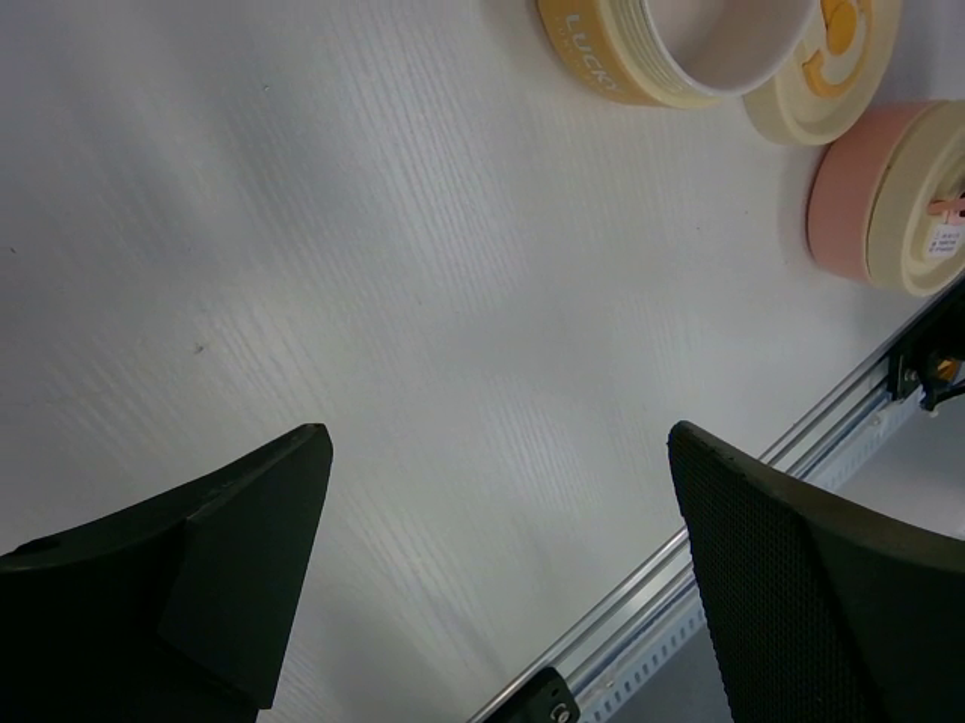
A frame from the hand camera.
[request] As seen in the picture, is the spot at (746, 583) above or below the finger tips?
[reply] The spot at (746, 583) appears below the finger tips in the picture.
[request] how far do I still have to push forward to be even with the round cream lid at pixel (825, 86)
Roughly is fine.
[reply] It's 0.25 m.
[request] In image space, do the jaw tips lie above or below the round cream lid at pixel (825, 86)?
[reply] In the picture, the jaw tips are below the round cream lid at pixel (825, 86).
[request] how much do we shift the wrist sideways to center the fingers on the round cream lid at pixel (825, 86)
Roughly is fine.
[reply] Roughly 0.19 m right.
